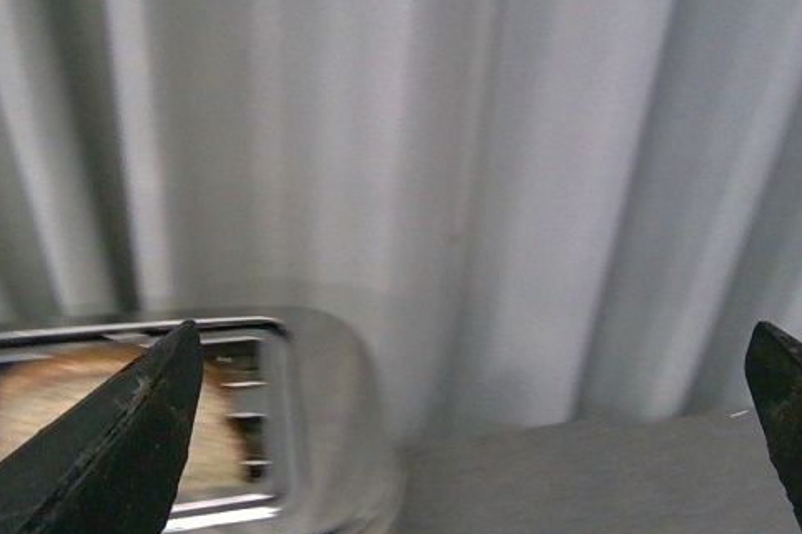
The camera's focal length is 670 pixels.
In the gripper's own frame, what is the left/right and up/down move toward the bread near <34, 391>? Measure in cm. left 19.1 centimetres, down 17.6 centimetres
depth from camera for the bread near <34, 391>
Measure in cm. 32.1 centimetres
